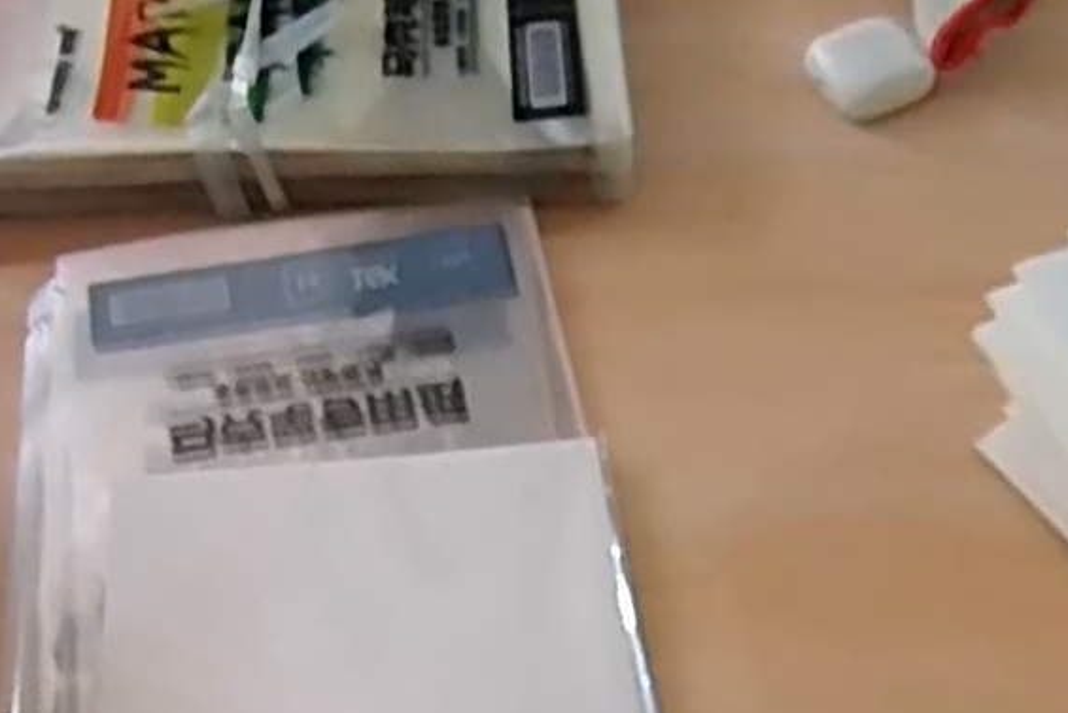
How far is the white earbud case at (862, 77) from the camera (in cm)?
63.1
